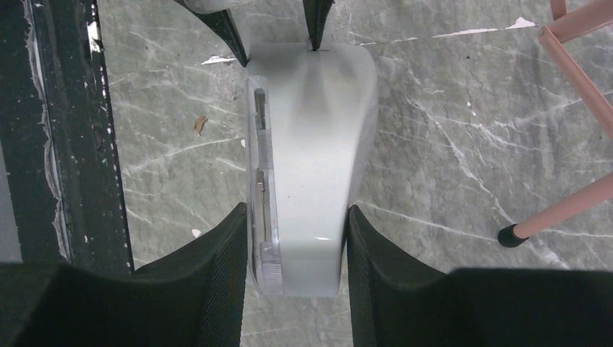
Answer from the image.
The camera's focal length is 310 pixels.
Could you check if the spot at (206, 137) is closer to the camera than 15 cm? no
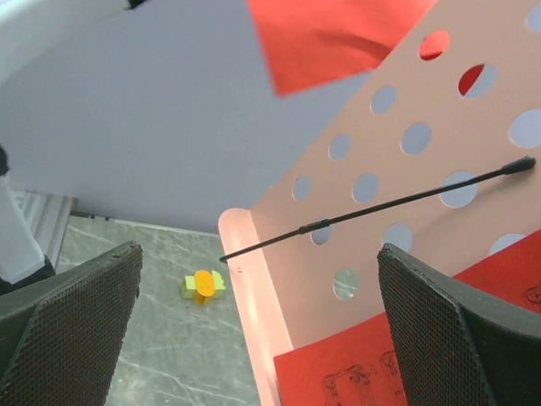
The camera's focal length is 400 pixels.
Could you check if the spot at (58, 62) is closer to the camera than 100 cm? yes
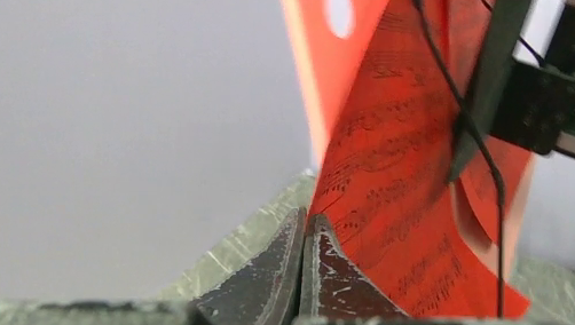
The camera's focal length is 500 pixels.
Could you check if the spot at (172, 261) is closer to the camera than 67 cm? no
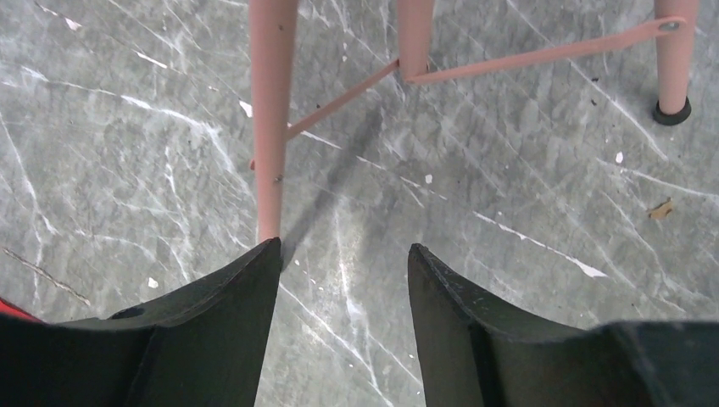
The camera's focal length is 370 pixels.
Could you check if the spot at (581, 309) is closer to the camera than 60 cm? yes
